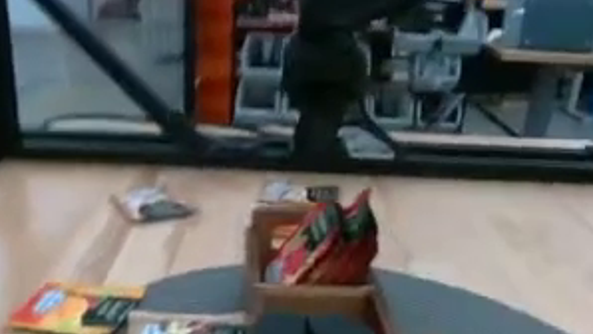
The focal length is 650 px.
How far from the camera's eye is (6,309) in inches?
16.43

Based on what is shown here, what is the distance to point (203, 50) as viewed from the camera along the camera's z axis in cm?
272.9

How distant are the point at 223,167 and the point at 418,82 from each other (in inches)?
64.14

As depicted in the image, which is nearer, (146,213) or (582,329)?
(582,329)

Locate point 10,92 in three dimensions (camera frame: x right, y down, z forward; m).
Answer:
(-0.316, -0.083, 0.691)

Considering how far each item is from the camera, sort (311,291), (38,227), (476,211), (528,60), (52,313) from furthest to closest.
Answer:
(528,60), (476,211), (38,227), (52,313), (311,291)

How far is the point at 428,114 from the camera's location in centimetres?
232.1

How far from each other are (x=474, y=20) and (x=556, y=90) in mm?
611

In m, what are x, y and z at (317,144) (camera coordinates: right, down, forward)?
(0.021, -0.024, 0.719)

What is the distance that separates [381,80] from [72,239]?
1.919 meters

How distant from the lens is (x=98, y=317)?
1.331 feet

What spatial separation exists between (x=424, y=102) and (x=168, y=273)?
194.3 centimetres

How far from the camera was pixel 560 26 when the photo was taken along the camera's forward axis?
2205 mm

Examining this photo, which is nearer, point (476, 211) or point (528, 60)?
point (476, 211)

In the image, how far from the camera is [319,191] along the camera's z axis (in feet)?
2.181

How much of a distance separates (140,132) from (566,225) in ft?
1.537

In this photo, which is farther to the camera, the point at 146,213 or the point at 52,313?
the point at 146,213

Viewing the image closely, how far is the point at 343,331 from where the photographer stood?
9.1cm

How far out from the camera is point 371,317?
1.204ft

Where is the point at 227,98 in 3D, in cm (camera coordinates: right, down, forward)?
(-29.8, -28.9, 275.1)

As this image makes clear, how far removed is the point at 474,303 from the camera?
1.529ft

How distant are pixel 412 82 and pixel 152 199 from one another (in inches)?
69.27

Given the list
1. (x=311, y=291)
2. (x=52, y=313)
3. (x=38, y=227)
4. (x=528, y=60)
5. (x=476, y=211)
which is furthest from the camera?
(x=528, y=60)
